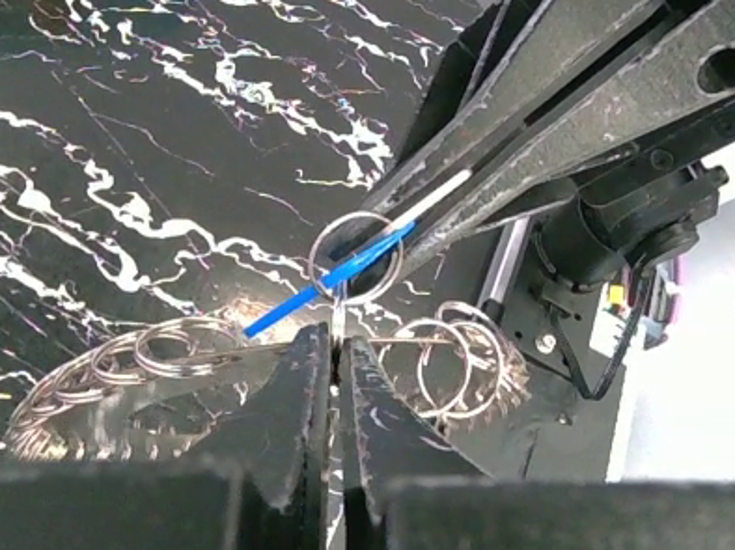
The depth of point [640, 297] exceeds that of point [55, 366] by 0.09 m.
The distance from the camera to point [459, 129] is 0.14 m.
In camera coordinates, point [368, 239] has a depth of 0.14 m.
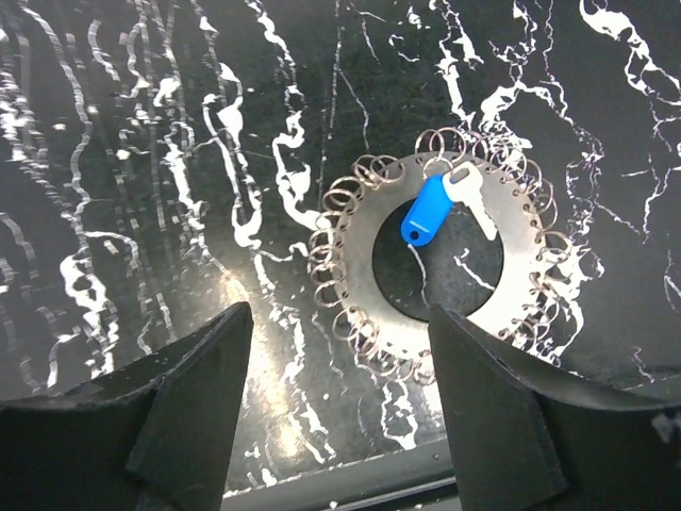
The distance from the camera to point [168, 187] is 0.28 m.
In camera coordinates, point [61, 124] has a depth of 0.28 m.
